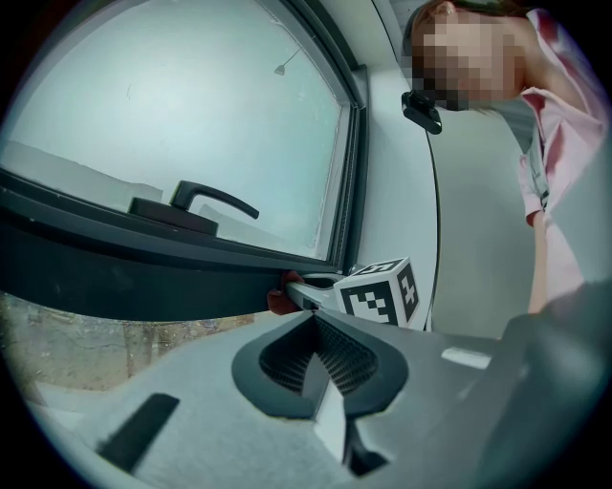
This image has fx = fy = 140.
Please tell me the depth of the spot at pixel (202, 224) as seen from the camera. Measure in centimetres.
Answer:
16.5 centimetres
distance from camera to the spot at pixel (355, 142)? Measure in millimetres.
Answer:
491 millimetres
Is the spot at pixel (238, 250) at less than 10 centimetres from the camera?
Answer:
No
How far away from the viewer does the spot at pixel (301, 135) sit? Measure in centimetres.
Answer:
35.8 centimetres
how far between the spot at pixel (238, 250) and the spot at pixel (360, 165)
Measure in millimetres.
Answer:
528 millimetres
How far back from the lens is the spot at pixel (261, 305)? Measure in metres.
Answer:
0.225 metres
